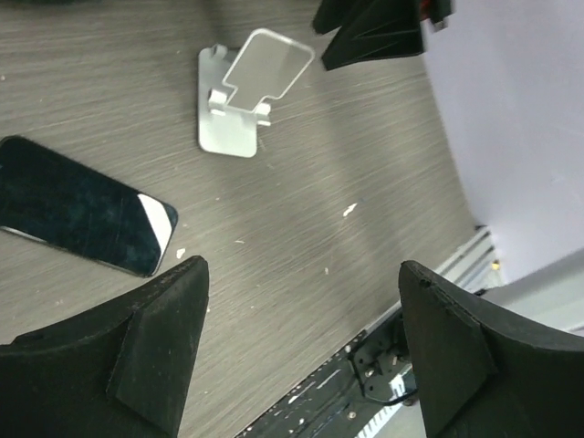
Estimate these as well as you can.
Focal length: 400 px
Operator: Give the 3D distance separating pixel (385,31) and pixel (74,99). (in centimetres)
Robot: 26.5
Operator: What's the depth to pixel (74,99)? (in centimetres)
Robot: 34.5
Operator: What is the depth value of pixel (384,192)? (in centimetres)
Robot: 57.1
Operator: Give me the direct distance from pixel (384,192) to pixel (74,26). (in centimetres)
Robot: 41.4
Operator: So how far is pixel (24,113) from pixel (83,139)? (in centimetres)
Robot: 4.5
